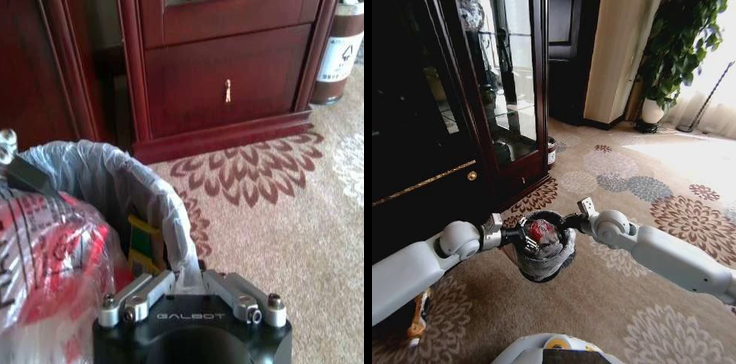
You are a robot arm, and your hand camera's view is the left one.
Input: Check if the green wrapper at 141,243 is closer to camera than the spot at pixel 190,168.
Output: Yes.
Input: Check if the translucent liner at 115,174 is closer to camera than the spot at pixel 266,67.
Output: Yes.
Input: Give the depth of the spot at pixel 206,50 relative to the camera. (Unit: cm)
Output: Looks like 67.6cm.
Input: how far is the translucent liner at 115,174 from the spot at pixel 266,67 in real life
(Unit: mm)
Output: Close to 645mm.
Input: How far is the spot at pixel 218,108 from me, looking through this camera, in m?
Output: Approximately 0.787m.
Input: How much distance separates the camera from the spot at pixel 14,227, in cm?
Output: Maybe 15.9cm.
